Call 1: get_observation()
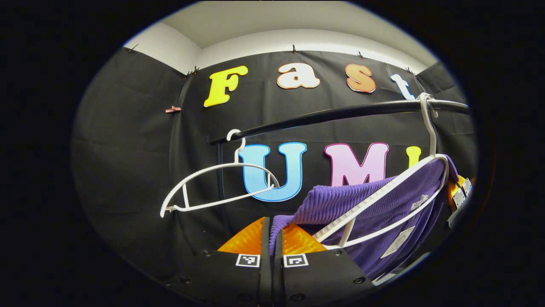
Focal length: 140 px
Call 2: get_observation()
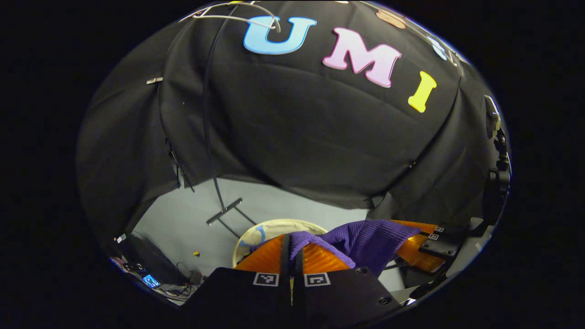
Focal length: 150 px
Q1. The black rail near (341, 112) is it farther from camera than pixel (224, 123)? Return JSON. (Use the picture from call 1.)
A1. {"answer": false}

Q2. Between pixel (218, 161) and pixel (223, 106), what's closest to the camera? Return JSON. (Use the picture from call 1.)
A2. {"answer": "pixel (218, 161)"}

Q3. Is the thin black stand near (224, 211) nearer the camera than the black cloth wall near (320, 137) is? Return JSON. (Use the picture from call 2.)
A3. {"answer": false}

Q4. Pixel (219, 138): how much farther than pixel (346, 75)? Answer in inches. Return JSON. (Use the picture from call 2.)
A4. {"answer_in": 12.4}

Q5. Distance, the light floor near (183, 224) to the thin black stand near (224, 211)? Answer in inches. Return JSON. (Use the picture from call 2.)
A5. {"answer_in": 12.4}

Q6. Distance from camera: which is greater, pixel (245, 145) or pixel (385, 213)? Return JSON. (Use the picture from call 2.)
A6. {"answer": "pixel (385, 213)"}

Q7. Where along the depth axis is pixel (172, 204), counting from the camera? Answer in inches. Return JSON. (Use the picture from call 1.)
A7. {"answer_in": 27.5}

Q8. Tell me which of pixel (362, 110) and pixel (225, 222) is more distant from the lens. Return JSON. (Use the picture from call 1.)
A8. {"answer": "pixel (225, 222)"}

